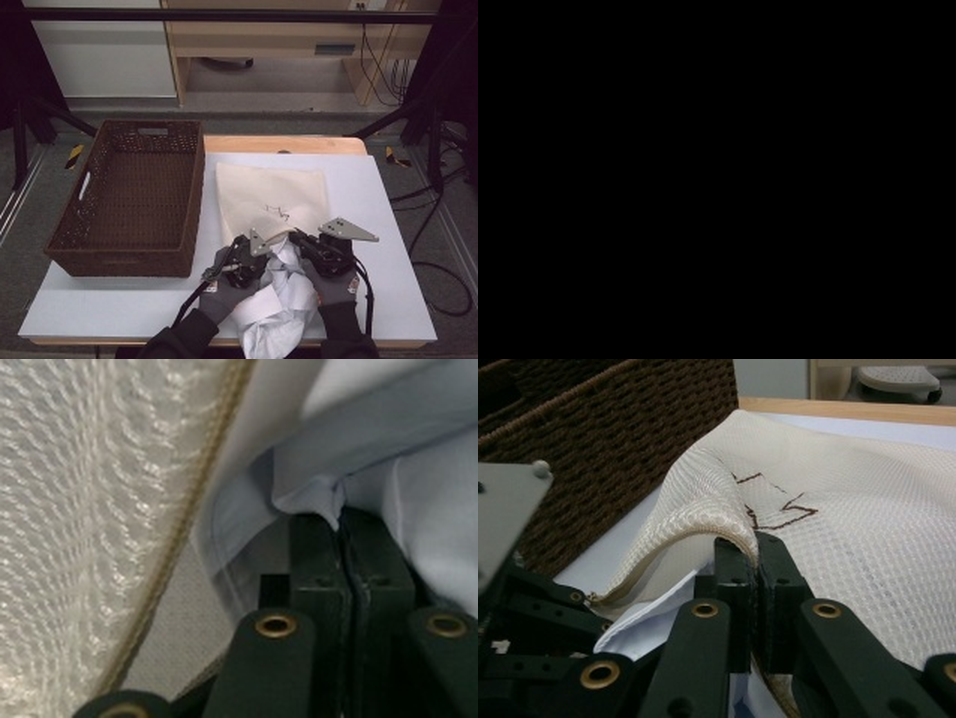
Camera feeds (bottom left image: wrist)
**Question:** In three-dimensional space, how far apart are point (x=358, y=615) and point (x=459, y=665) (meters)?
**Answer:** I'd say 0.019m.

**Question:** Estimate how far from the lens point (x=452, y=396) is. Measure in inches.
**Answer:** I'd estimate 3.5in.

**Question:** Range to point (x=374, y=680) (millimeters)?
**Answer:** About 77mm from the camera.

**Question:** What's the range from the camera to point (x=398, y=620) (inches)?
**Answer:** 2.9in, roughly.

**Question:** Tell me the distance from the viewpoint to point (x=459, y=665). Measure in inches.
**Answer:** The camera is 2.3in from point (x=459, y=665).

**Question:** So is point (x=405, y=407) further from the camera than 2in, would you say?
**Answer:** yep

